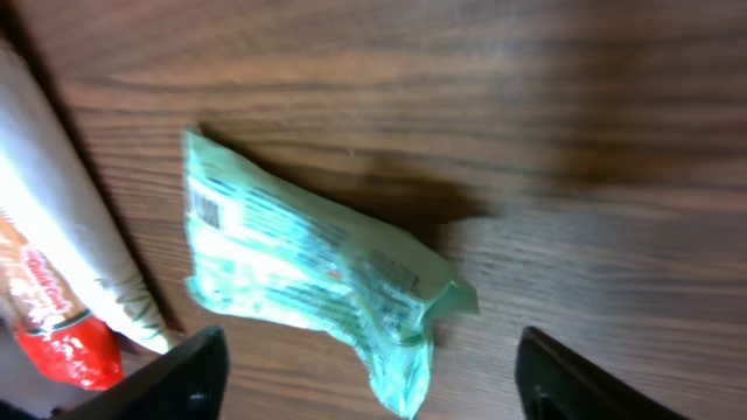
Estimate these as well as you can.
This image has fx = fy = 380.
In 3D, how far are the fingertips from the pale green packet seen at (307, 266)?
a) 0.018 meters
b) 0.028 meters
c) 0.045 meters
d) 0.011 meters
c)
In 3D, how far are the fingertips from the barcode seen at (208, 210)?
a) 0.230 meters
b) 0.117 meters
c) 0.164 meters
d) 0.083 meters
d)
